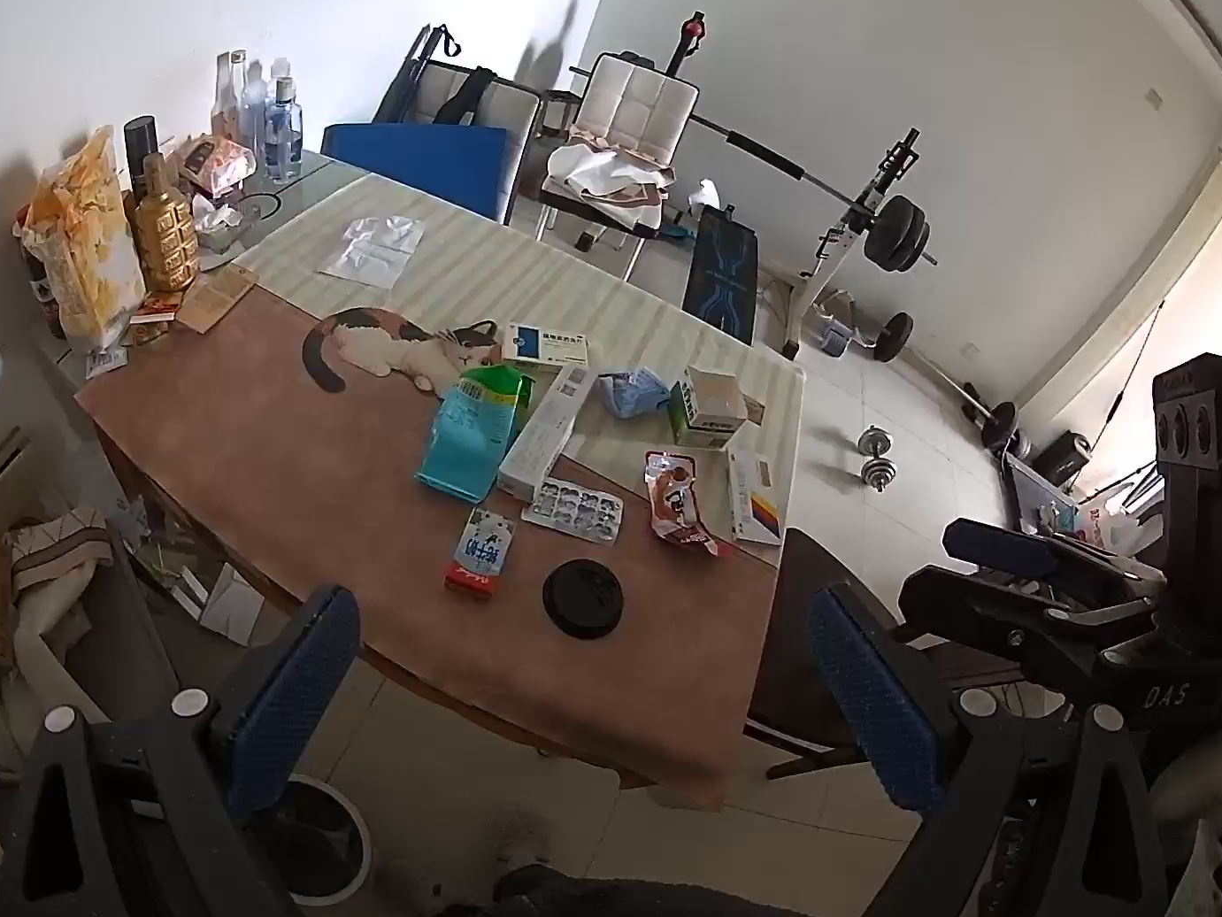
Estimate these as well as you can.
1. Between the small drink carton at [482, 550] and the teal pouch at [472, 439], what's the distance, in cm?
13.3
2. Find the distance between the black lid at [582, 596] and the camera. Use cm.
54.8
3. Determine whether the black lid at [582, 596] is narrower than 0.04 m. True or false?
false
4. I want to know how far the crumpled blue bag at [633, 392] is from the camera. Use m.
0.725
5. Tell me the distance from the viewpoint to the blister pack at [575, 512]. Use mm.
619
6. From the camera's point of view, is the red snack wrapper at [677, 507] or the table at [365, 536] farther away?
red snack wrapper
